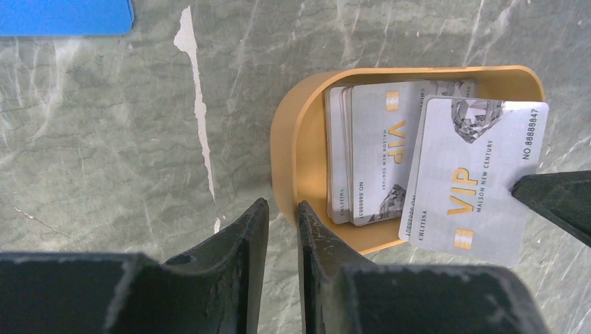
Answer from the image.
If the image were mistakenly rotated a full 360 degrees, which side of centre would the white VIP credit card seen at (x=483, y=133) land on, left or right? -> right
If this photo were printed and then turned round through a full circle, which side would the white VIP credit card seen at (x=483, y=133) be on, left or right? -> right
